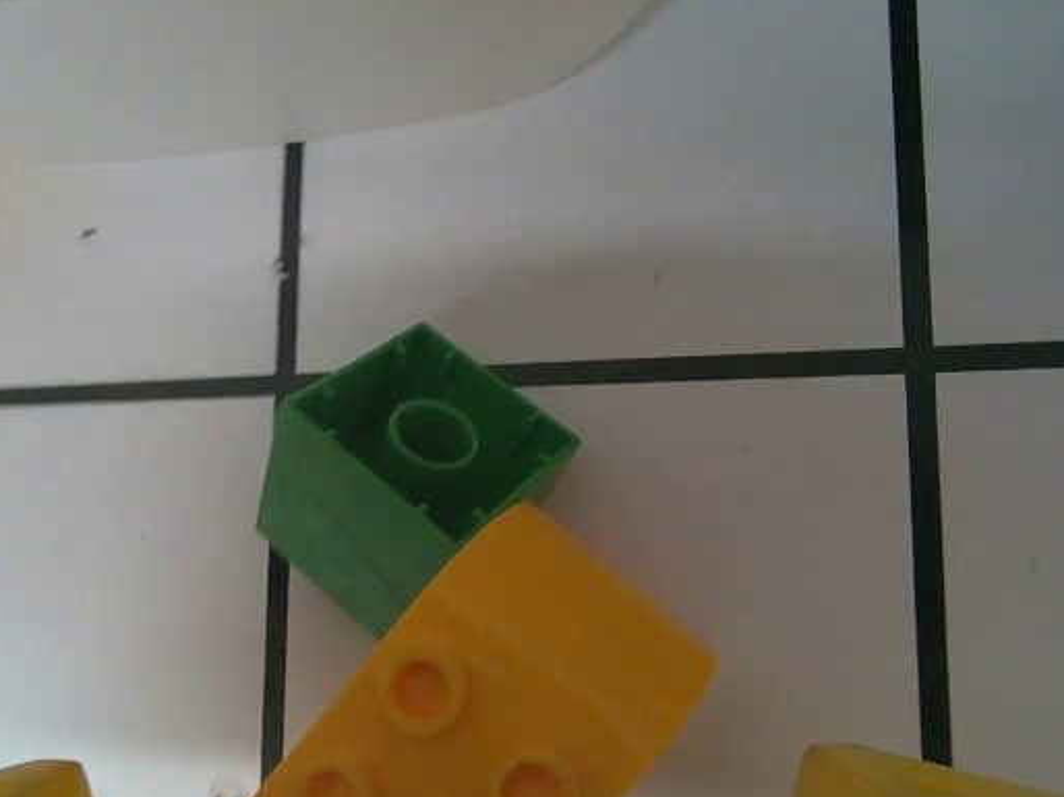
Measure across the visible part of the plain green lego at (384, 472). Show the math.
Actual size ≈ 4.2 cm
Edge pixels: (288, 560), (492, 375)
Size in the image = sqrt((492 - 288)^2 + (560 - 375)^2) = 275 px
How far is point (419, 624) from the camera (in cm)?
9.2
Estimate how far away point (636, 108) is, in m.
0.132
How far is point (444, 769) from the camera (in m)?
0.089
